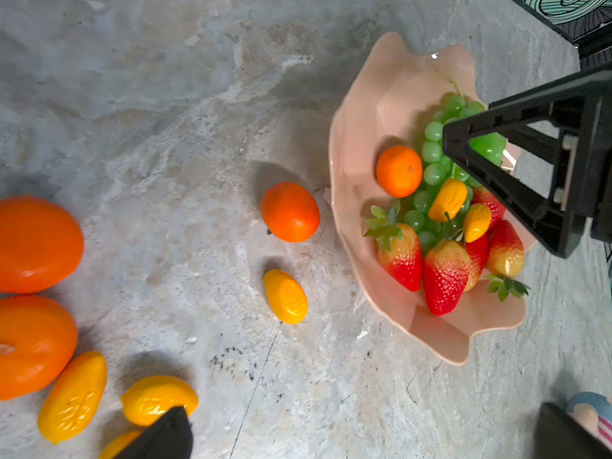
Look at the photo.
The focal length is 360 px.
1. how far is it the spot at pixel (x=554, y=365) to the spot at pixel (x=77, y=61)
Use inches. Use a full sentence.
The spot at pixel (x=554, y=365) and the spot at pixel (x=77, y=61) sit about 22.2 inches from each other.
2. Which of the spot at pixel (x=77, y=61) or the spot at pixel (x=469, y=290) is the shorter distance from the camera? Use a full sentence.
Of the spot at pixel (x=77, y=61) and the spot at pixel (x=469, y=290), the lower depth value goes to the spot at pixel (x=77, y=61).
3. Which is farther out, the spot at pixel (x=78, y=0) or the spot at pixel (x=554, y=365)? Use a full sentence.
For the spot at pixel (x=78, y=0) versus the spot at pixel (x=554, y=365), the deeper object is the spot at pixel (x=554, y=365).
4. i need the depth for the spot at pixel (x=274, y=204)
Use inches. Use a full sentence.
From the lens, the spot at pixel (x=274, y=204) is about 9.6 inches away.
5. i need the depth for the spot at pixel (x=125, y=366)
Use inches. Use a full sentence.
From the look of it, the spot at pixel (x=125, y=366) is 8.9 inches from the camera.
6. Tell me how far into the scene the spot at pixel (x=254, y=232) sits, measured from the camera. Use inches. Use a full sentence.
The z-distance from the camera to the spot at pixel (x=254, y=232) is 10.5 inches.
